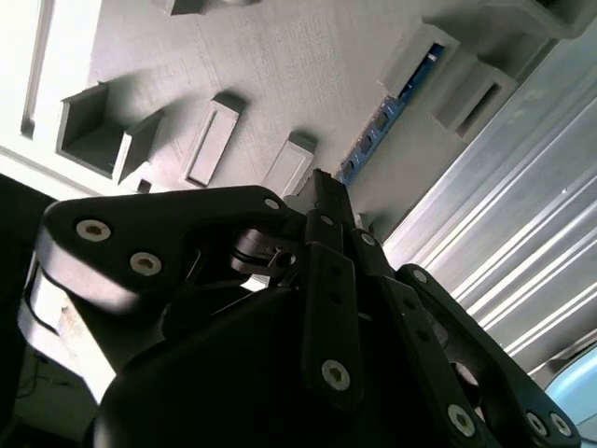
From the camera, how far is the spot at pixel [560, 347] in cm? 30
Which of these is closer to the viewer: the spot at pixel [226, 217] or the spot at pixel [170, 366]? spot at pixel [170, 366]
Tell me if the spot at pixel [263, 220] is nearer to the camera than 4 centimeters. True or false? false
